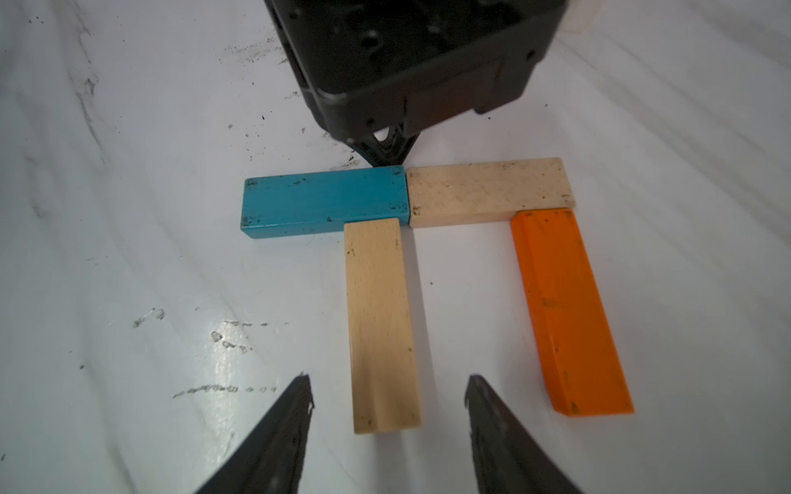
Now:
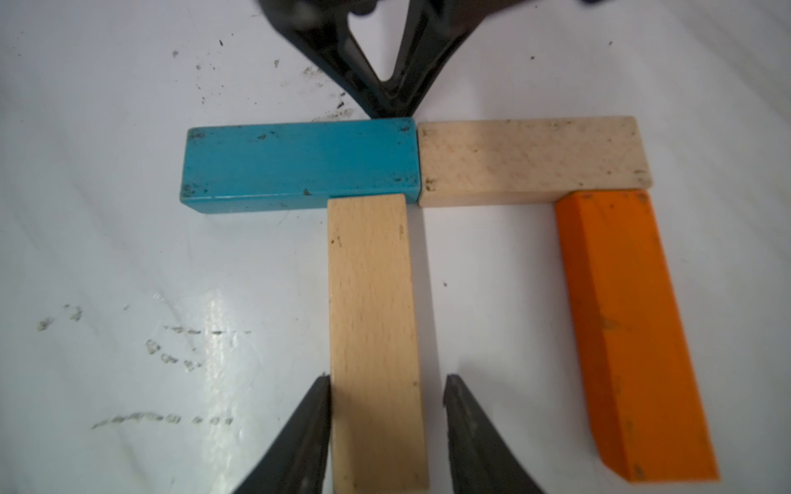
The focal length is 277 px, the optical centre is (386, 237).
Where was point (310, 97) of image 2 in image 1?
[328, 153]
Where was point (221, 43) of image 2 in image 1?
[263, 118]
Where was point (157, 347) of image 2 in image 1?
[220, 337]
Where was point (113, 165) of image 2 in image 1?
[186, 207]
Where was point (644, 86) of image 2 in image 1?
[572, 135]
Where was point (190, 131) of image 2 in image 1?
[247, 181]
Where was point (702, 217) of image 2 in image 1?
[621, 227]
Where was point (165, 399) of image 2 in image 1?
[226, 374]
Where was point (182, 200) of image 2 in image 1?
[241, 228]
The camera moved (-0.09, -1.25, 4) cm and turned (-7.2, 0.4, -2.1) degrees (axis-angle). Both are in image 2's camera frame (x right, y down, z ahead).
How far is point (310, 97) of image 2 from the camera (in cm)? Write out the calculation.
In image 1: (328, 153)
Lens distortion: small, but non-square pixels can throw off triangulation
Depth ≈ 12.7 cm
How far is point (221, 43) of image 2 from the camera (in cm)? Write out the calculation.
In image 1: (263, 118)
Lens distortion: small, but non-square pixels can throw off triangulation
Depth ≈ 13.4 cm
